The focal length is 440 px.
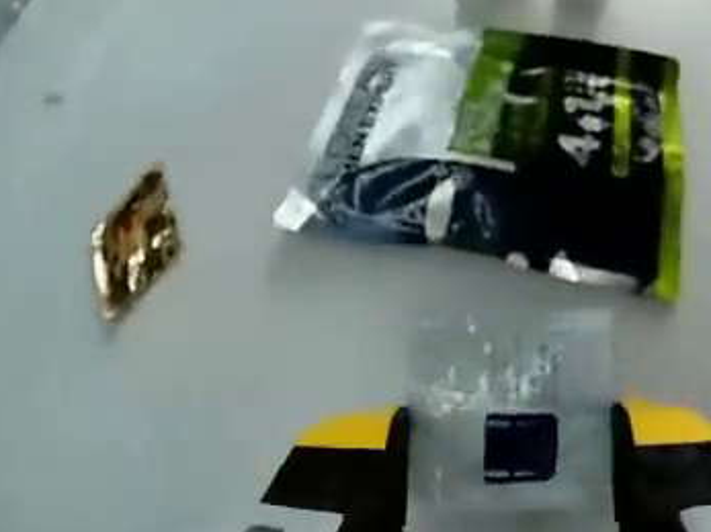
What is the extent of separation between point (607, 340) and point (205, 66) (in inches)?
9.92

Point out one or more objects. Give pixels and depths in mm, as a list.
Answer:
- white round table (164, 27): 272 mm
- gold foil packet (134, 236): 210 mm
- white-and-navy sachet (517, 416): 113 mm
- green-and-black sachet (584, 150): 143 mm

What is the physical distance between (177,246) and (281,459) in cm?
10.6

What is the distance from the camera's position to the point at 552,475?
10.7 cm

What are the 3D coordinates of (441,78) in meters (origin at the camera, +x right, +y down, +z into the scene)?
(0.034, -0.081, 0.173)

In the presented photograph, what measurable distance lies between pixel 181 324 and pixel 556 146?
175mm

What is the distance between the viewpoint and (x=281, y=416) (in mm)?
158

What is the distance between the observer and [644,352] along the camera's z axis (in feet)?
0.399

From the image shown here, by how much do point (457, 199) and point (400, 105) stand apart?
0.053 m

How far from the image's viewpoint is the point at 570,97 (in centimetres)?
15.1

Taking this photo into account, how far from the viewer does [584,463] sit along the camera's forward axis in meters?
0.103

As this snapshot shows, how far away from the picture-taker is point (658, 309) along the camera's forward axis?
0.404 feet

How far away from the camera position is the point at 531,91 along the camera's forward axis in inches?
6.19

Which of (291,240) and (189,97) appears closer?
(291,240)

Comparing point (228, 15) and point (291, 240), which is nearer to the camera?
point (291, 240)

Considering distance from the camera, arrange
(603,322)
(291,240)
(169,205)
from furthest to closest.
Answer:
(169,205)
(291,240)
(603,322)

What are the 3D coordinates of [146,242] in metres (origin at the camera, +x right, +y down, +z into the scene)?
(-0.109, -0.009, 0.205)

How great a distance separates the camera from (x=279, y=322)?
0.168 m
